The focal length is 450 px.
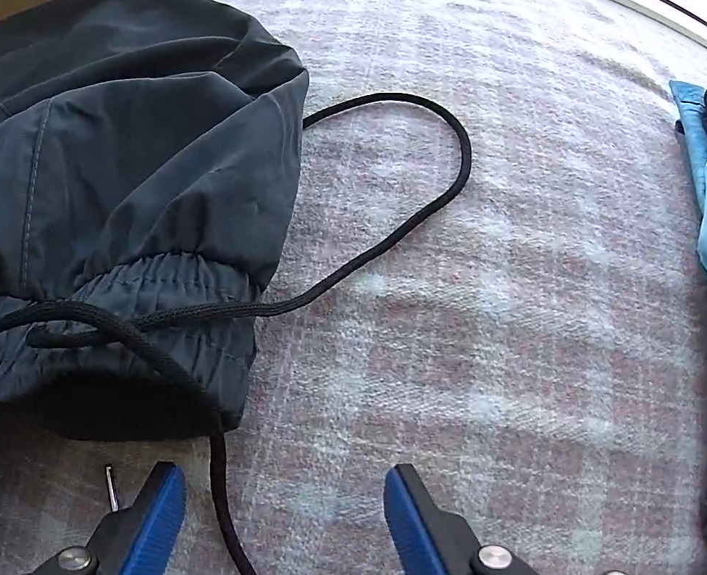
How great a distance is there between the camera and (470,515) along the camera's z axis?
12.8 cm

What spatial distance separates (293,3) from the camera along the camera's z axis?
298 millimetres

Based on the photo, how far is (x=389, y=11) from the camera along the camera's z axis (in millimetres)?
291

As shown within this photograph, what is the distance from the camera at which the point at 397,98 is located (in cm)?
22.7

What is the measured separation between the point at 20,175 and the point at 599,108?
1.042 feet

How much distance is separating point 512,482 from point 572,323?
0.223 feet

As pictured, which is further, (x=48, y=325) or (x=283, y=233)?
(x=283, y=233)

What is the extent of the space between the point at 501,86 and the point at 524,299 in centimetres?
14.9

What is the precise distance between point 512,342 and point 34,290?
0.178m

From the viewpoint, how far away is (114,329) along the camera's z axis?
0.102 meters

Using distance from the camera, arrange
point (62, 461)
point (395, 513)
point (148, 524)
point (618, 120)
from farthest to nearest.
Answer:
point (618, 120) > point (62, 461) > point (395, 513) > point (148, 524)

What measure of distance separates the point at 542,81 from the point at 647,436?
0.218m

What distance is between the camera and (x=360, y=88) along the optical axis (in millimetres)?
232

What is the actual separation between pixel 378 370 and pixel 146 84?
15.1 centimetres

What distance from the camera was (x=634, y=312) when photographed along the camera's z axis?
0.169 m

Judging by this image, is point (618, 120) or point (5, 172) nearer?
point (5, 172)

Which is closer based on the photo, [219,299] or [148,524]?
[148,524]

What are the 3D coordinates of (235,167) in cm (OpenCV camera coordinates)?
(-3.8, -4.1, 14.2)

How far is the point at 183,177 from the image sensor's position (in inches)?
5.66

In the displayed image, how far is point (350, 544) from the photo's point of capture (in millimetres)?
123

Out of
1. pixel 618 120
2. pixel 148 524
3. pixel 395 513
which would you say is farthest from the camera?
pixel 618 120

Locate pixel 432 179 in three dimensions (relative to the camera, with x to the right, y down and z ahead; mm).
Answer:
(37, -49, 198)

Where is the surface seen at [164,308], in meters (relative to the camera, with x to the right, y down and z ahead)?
(-0.052, 0.005, 0.116)
